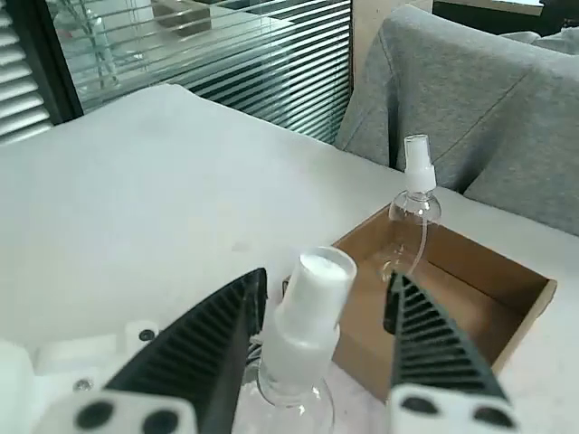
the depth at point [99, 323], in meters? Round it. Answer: I'd estimate 0.35 meters.
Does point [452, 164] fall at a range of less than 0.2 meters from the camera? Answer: Nope
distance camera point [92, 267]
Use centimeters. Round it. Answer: Looks like 40 centimeters.
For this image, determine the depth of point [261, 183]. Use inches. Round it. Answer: About 20 inches from the camera.
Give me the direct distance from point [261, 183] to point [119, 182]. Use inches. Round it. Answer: It comes to 7 inches.
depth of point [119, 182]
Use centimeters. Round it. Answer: Roughly 50 centimeters.
